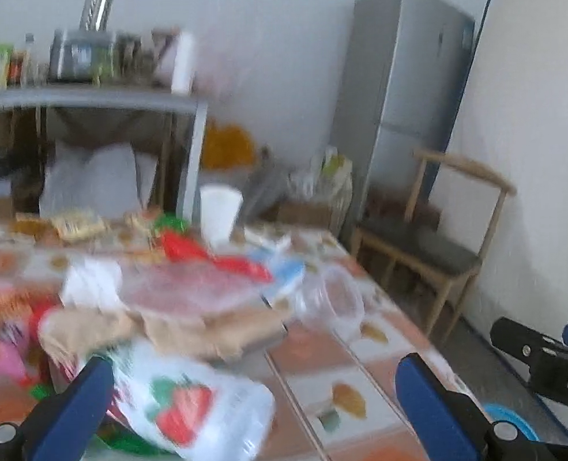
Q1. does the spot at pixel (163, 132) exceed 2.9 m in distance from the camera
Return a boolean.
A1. False

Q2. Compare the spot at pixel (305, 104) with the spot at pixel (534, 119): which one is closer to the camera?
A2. spot at pixel (534, 119)

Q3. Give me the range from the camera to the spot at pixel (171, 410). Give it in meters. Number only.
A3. 0.17

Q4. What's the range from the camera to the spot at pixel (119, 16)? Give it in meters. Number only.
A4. 1.85

